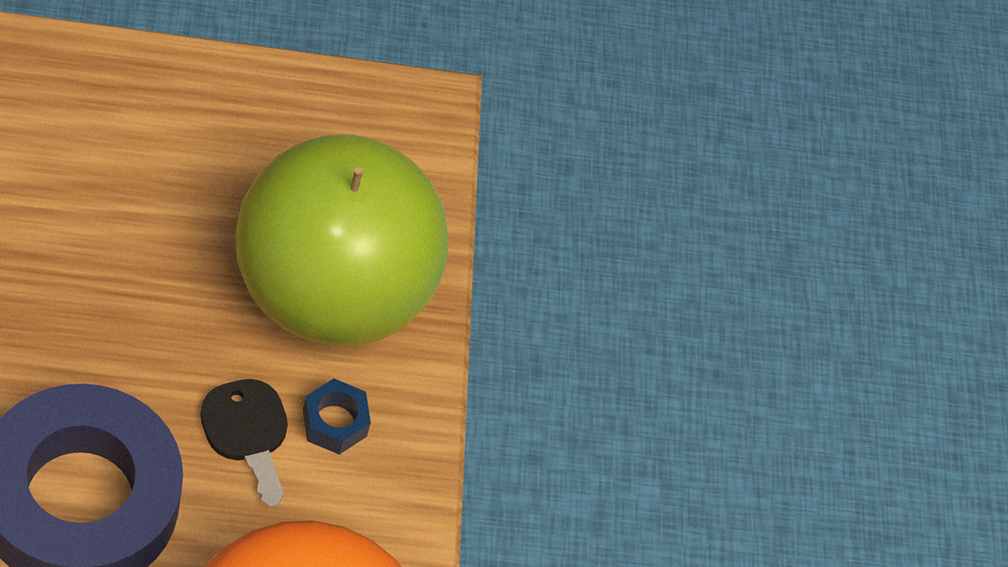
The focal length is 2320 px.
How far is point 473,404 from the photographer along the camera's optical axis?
69.09 inches

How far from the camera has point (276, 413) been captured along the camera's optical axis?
2.400ft

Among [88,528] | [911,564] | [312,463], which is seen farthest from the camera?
[911,564]

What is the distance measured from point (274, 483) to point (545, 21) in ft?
4.150

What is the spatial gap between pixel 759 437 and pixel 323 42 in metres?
0.480

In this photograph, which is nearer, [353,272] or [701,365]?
[353,272]

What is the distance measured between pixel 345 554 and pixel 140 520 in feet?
0.252

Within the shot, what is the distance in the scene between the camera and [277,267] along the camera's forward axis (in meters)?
0.708

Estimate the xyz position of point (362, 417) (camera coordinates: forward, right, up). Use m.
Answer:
(0.728, -0.044, -0.042)

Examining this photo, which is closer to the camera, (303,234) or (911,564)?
(303,234)

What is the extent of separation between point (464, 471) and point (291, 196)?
1031 mm

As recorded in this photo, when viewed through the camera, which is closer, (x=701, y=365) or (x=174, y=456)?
(x=174, y=456)

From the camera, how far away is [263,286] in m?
0.715

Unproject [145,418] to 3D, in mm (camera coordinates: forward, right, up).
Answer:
(705, -109, -41)

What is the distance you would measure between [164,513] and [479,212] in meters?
1.160

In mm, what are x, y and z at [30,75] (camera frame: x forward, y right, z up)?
(781, -160, 70)

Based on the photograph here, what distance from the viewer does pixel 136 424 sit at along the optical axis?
0.703 metres

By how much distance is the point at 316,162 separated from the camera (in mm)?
714

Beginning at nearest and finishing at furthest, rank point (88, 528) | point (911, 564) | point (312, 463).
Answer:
1. point (88, 528)
2. point (312, 463)
3. point (911, 564)

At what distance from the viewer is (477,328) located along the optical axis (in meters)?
1.788

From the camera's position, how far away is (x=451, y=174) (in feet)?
2.599

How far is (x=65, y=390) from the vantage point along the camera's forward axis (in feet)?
2.313

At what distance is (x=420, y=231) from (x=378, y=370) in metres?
0.059
